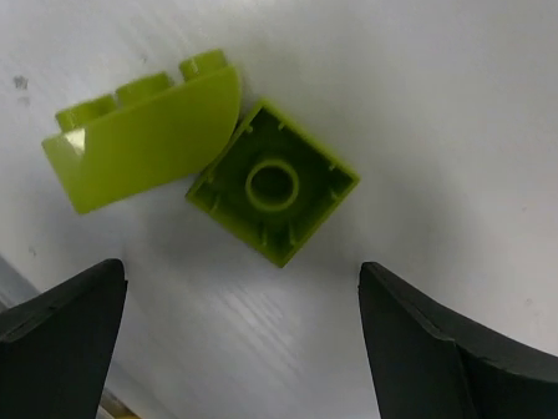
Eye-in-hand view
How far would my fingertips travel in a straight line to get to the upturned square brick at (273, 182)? 3.7 cm
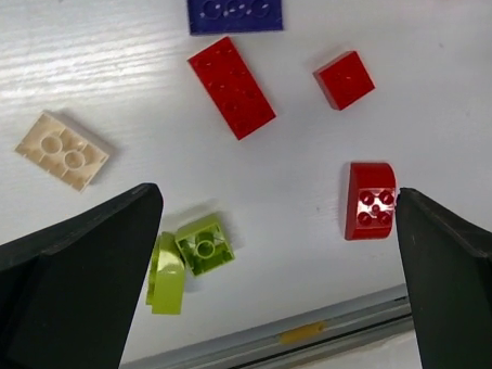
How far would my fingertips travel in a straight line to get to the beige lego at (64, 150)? 17.9 cm
